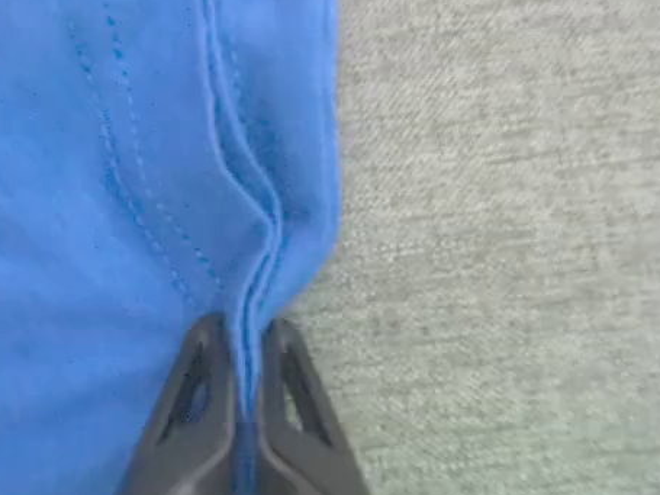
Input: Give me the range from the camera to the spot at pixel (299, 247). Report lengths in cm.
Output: 9.9cm
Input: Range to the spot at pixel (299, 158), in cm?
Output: 10.0cm
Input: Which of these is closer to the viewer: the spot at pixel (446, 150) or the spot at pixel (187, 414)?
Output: The spot at pixel (187, 414)
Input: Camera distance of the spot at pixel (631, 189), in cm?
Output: 10.6cm
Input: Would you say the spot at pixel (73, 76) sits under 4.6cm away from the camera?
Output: No
